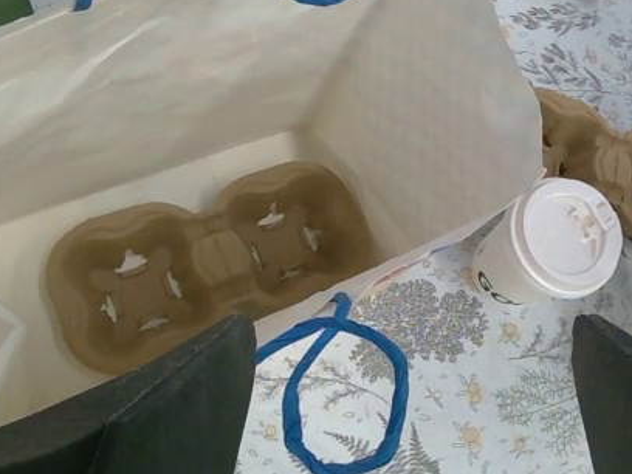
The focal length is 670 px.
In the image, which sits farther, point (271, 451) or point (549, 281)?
point (271, 451)

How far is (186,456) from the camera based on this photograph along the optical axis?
109mm

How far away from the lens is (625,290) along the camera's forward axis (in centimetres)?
57.8

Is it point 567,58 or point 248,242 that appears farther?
point 567,58

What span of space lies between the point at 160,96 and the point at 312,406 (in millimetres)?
248

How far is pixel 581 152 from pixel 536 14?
0.174 metres

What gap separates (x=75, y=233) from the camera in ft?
1.525

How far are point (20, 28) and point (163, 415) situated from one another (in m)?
0.201

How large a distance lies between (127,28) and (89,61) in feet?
0.078

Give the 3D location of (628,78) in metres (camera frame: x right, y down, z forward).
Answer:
(0.324, -0.166, 0.649)

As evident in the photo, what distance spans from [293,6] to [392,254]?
200mm

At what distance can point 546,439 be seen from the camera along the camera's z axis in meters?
0.527

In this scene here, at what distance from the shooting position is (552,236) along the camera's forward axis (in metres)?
0.449

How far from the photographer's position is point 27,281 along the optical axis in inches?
19.02

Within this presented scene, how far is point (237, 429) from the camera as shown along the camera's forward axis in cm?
13.8

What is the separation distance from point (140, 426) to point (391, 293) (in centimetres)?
45.9

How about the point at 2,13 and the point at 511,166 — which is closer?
the point at 511,166

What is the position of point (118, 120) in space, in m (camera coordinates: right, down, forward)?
(-0.112, -0.068, 0.411)

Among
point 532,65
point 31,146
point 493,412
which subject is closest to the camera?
point 31,146

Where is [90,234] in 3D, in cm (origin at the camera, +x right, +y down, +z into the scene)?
(-14.6, -0.2, 46.9)

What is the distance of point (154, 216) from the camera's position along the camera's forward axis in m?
0.479

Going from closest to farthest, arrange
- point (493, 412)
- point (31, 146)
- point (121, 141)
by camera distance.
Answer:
point (31, 146) → point (121, 141) → point (493, 412)

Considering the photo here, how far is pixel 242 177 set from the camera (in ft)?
1.792
